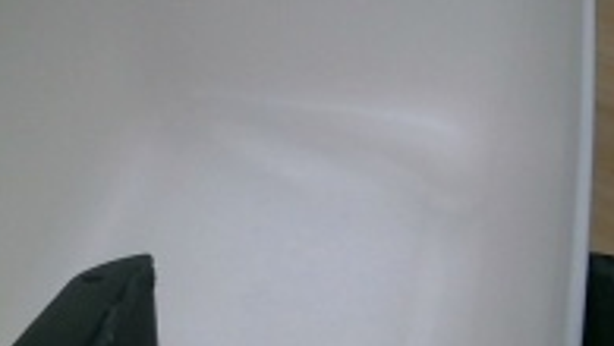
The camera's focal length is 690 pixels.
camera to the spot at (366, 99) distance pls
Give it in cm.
32.4 cm
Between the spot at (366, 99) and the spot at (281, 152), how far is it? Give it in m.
0.047 m
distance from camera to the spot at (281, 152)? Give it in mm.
317 mm
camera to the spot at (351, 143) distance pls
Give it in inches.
12.5 in
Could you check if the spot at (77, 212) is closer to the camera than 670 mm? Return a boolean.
true
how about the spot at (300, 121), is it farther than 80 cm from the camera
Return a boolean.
false
